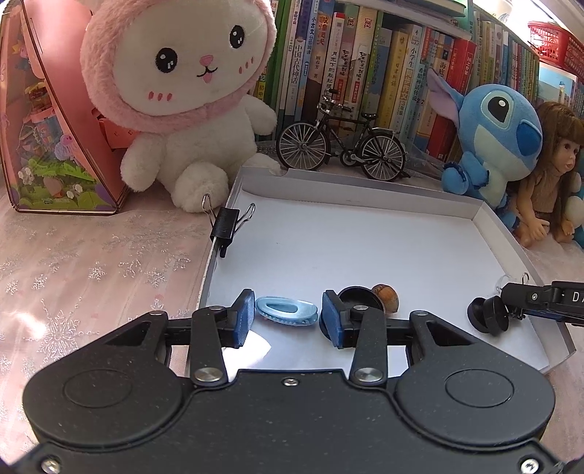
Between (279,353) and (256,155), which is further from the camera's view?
(256,155)

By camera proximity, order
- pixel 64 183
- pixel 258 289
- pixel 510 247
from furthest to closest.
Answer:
pixel 510 247
pixel 64 183
pixel 258 289

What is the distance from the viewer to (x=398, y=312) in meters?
0.185

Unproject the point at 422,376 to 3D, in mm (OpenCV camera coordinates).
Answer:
(33, 36, 55)

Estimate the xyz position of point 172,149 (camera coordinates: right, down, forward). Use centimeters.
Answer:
(-10.6, -7.2, 22.1)

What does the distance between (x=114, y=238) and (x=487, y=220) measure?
15.89 inches

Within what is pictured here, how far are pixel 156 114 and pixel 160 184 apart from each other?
0.376ft

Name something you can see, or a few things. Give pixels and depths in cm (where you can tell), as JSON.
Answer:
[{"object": "black round cap", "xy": [360, 294], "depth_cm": 17.3}, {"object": "brown acorn", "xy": [387, 297], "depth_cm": 17.5}, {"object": "model bicycle", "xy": [339, 142], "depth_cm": 34.4}, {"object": "white shallow tray", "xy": [365, 237], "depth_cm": 24.7}, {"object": "pink box", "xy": [47, 120]}, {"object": "pink bunny plush", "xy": [179, 91], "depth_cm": 16.5}]

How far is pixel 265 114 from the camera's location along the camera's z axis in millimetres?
281

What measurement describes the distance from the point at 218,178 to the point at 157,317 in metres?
0.172

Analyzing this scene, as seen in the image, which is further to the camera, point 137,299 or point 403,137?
point 403,137

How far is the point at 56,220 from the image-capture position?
0.683 feet

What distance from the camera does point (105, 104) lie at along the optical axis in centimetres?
15.1

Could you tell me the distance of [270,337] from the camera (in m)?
0.159

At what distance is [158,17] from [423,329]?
0.704 feet

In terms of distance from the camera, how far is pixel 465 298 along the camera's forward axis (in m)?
0.200

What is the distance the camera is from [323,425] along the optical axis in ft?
0.145

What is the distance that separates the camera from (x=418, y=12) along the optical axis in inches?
9.66
